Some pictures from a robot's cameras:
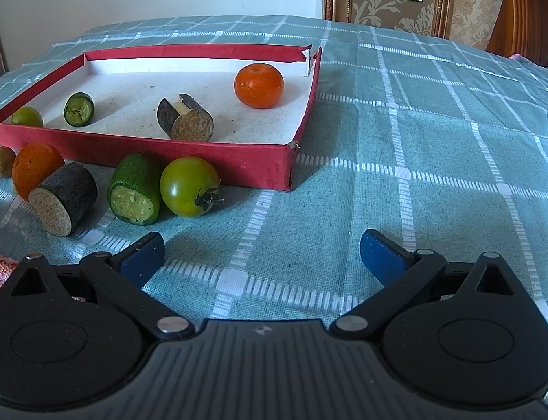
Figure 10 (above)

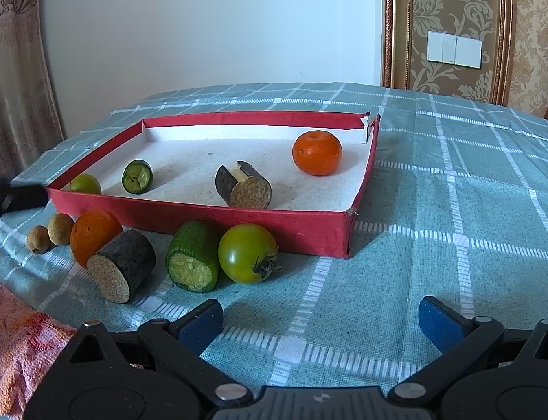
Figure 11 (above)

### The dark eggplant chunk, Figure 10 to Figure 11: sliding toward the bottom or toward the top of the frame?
toward the bottom

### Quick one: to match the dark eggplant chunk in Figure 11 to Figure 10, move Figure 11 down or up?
up

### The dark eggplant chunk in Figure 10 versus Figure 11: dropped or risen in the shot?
risen

